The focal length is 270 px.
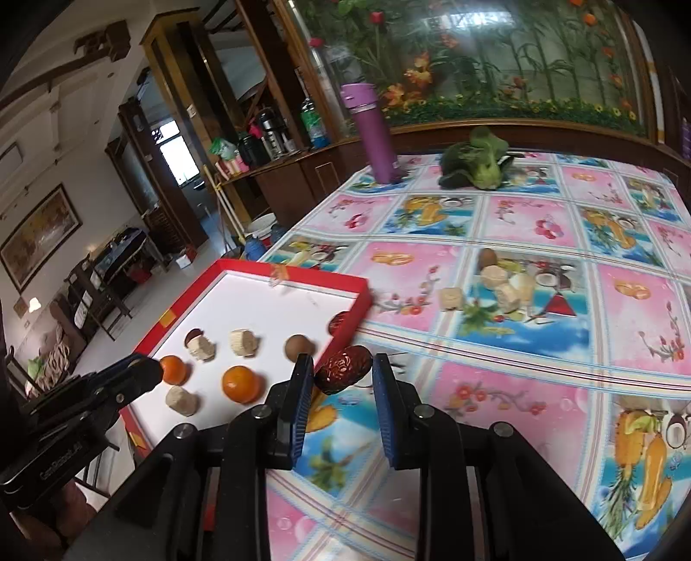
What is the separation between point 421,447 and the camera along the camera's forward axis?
0.218 ft

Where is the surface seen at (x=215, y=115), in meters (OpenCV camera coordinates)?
(-0.998, -1.383, 1.572)

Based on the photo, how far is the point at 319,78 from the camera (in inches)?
43.72

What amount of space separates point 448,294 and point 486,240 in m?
0.112

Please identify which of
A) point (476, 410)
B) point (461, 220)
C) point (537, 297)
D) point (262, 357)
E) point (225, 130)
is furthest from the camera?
point (225, 130)

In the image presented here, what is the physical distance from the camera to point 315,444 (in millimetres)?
170

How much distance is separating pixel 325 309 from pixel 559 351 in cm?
22.3

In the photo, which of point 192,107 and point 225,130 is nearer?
point 192,107

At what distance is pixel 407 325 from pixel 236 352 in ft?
0.527

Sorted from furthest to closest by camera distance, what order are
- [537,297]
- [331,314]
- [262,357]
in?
[331,314] > [262,357] > [537,297]

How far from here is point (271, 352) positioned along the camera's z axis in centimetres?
24.7

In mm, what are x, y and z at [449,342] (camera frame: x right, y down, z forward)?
(86, 41, 199)

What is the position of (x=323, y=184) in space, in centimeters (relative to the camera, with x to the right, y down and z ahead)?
(-11.1, -63.4, 147.0)

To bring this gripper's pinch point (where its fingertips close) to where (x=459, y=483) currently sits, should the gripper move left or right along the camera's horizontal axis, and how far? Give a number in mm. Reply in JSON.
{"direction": "right", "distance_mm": 27}

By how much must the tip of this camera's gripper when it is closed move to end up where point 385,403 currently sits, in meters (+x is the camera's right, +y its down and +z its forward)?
(0.013, 0.002, -0.044)

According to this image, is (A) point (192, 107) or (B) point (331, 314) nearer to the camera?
(B) point (331, 314)

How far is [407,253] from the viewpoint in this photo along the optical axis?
0.305m

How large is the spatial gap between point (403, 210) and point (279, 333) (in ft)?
0.865

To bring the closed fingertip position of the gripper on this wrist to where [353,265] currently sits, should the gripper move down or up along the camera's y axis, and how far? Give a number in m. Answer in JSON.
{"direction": "up", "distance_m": 0.069}

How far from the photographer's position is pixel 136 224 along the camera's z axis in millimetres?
3535

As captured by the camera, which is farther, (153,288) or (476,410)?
(153,288)

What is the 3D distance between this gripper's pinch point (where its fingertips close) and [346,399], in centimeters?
7.8

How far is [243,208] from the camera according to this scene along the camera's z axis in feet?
6.525

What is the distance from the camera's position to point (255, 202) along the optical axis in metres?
2.054

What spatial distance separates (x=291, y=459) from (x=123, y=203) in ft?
17.203

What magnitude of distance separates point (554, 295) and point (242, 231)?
2.204m

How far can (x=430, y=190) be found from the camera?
1.374ft
